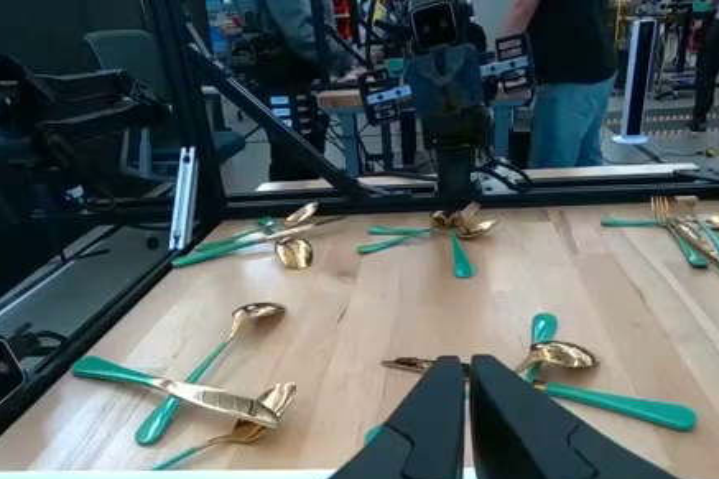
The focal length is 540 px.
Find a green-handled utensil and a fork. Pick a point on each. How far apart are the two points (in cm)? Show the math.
Green-handled utensil: at (667, 413), depth ≈ 36.9 cm
Fork: at (658, 203), depth ≈ 71.4 cm
Offset in the image plane ≈ 25.6 cm
Depth offset = 71.4 - 36.9 = 34.5 cm
Total distance = √(offset in the image plane² + depth offset²) = √(25.6² + 34.5²) = 43.0 cm
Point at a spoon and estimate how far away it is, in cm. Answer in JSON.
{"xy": [254, 311], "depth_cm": 52.3}
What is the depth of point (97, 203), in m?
0.79
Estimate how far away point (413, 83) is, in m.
0.54
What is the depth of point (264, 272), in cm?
61.8
